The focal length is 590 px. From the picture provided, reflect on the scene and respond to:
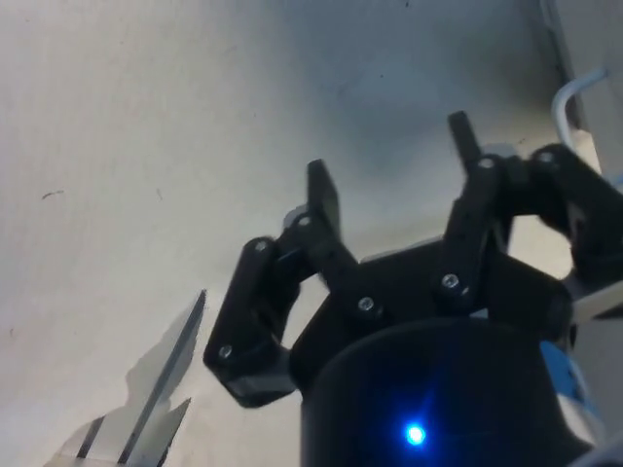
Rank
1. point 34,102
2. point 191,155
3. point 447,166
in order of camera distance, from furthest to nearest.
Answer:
point 447,166, point 191,155, point 34,102

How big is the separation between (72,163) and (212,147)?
10.8 cm

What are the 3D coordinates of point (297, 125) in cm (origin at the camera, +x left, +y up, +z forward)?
(1.4, 10.1, 50.5)

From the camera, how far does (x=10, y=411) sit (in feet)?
1.716

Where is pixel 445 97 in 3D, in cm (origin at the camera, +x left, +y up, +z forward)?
(-11.9, 13.3, 54.0)

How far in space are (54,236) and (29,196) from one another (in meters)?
0.038

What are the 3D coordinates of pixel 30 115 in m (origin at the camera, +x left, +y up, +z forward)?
(0.206, 0.094, 0.436)

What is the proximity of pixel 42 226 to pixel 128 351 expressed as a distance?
0.139 m

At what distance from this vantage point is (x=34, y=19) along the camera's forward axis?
412 mm

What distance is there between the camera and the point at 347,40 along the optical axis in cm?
48.8

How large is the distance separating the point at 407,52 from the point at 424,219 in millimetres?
163

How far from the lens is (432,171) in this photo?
1.864 ft

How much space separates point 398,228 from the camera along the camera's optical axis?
0.582 meters

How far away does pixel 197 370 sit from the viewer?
22.28 inches

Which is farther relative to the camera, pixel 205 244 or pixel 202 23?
pixel 205 244

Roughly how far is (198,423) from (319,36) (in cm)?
38.5

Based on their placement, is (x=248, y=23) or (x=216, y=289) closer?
(x=248, y=23)

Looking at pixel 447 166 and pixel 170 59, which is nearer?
pixel 170 59

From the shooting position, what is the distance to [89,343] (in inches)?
20.60

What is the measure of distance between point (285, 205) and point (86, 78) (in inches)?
7.52

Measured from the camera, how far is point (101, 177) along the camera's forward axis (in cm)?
47.0

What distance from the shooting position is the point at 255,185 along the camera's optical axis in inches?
20.25

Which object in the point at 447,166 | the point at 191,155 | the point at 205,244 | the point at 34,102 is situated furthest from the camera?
the point at 447,166
